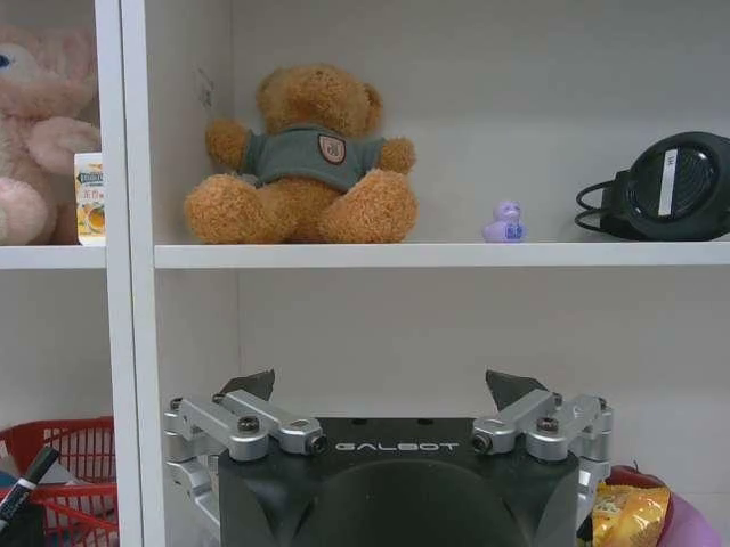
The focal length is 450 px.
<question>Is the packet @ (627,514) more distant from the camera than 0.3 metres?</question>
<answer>Yes</answer>
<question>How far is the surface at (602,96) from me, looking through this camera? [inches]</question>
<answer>22.6 inches</answer>
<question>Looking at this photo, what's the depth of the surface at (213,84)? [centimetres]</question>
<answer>50.0 centimetres</answer>
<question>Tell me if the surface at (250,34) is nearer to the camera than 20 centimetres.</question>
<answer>No</answer>
